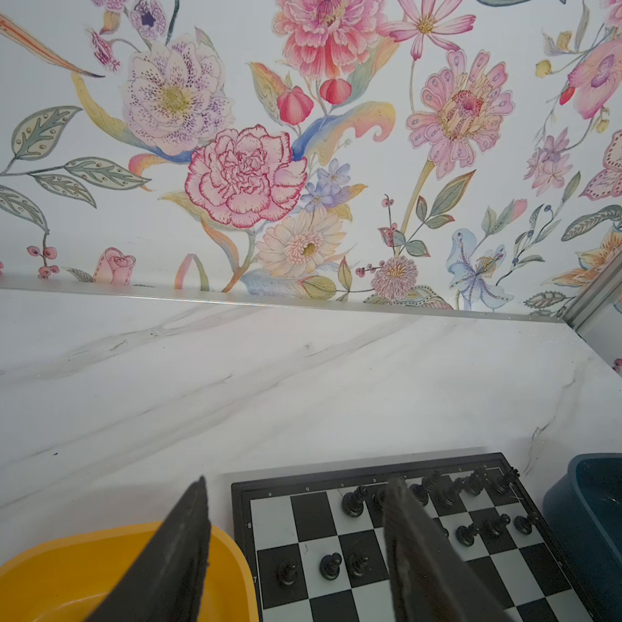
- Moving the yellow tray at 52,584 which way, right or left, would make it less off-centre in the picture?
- right
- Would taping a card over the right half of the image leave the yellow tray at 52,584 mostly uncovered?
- yes
